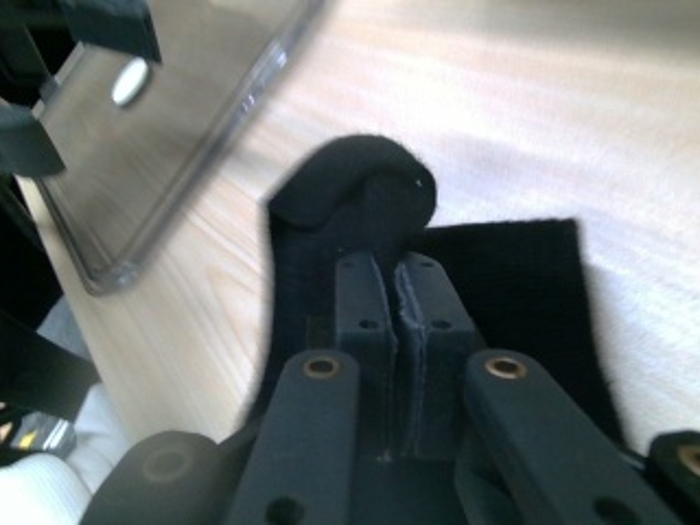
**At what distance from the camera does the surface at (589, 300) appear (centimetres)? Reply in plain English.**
The estimated depth of the surface at (589, 300) from the camera is 11.2 cm.

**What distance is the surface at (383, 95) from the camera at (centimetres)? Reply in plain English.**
Seen from the camera, the surface at (383, 95) lies at a depth of 18.3 cm.

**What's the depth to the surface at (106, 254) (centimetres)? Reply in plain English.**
Measured from the camera, the surface at (106, 254) is 25.2 cm away.

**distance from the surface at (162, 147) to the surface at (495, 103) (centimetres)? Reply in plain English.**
The 3D distance between the surface at (162, 147) and the surface at (495, 103) comes to 19.2 cm.

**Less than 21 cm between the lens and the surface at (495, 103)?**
Yes

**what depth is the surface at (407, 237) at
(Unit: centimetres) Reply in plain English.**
Seen from the camera, the surface at (407, 237) lies at a depth of 11.6 cm.

